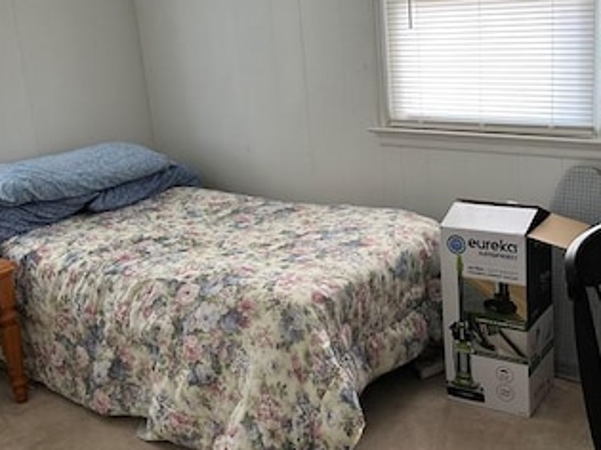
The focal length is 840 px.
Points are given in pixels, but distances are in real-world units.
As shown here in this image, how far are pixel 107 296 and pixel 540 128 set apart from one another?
1705mm

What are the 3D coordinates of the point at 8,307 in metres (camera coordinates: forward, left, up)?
(3.23, 1.10, -0.31)

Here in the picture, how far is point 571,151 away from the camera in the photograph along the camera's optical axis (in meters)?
3.05

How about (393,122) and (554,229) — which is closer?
(554,229)

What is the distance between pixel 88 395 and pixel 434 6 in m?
1.99

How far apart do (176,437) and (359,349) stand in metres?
0.68

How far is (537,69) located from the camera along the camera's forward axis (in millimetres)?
3086

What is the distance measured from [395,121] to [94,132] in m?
1.57

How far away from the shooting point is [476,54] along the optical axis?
3.23 m

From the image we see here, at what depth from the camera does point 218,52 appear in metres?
4.01

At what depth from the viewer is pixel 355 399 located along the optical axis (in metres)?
2.65

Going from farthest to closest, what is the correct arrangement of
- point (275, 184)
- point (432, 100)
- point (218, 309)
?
point (275, 184), point (432, 100), point (218, 309)

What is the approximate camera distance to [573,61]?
2.99m

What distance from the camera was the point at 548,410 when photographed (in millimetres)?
2975

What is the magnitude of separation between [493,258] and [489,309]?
0.63 feet

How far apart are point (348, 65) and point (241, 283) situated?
1.24 meters

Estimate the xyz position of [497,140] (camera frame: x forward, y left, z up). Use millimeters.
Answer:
(3222, -759, 328)

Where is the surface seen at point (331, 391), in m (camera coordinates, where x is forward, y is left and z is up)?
(2.62, -0.10, -0.51)

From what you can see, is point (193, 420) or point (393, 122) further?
point (393, 122)

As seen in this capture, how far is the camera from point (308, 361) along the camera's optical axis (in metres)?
2.62

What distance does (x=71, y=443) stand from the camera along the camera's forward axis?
9.92ft

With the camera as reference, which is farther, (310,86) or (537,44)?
(310,86)

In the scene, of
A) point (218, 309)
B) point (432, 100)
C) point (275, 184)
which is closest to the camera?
point (218, 309)
